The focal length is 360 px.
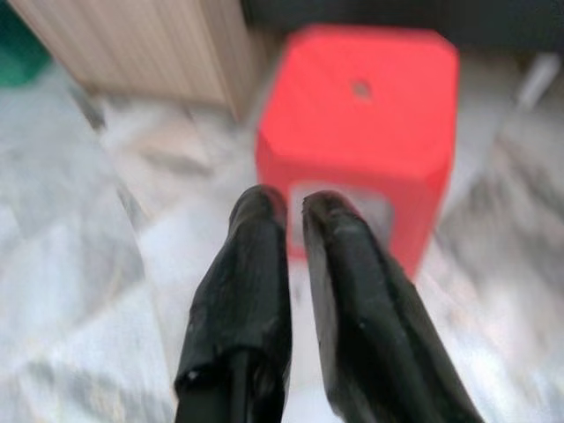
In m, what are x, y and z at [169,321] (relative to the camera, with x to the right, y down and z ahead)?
(-0.263, 0.269, 0.822)

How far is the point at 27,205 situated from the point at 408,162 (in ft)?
3.54

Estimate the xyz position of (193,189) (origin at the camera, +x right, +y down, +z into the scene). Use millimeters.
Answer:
(-246, -47, 980)

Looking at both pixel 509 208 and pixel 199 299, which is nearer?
pixel 199 299

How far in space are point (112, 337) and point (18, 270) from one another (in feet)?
1.17

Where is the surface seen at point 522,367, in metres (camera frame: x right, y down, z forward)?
(0.474, 0.319, 0.695)

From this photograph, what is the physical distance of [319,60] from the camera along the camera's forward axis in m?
0.54

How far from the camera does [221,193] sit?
0.96 meters

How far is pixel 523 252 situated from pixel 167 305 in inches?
32.96

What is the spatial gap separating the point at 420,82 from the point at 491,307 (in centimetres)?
53.7

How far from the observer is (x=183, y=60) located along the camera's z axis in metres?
0.89

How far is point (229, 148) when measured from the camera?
1030 millimetres

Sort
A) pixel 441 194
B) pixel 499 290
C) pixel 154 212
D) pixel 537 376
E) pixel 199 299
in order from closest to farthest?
pixel 199 299 < pixel 441 194 < pixel 537 376 < pixel 499 290 < pixel 154 212

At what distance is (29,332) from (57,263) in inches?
6.90

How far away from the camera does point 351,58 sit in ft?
1.76

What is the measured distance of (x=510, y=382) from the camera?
68.6 cm

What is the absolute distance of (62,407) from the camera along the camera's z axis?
767 mm

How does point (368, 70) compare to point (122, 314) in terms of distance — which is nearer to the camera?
point (368, 70)

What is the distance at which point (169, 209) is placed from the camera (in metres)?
0.96

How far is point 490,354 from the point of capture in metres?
0.71

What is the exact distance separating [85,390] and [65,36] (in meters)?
0.90

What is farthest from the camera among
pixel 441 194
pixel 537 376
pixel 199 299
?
pixel 537 376

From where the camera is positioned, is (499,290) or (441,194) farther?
(499,290)
